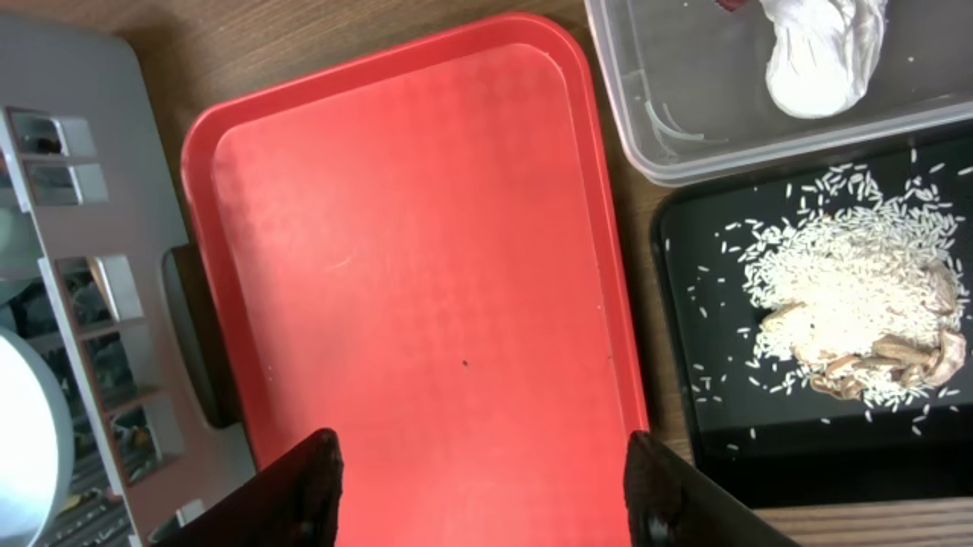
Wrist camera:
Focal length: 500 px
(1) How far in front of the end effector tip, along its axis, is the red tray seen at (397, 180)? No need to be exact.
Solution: 260 mm.
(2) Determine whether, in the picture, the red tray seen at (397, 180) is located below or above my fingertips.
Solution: Above.
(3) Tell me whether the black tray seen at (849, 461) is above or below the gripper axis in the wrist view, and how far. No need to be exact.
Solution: Down 149 mm.
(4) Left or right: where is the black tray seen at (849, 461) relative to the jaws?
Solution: Right.
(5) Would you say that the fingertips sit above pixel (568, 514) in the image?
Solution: Yes.
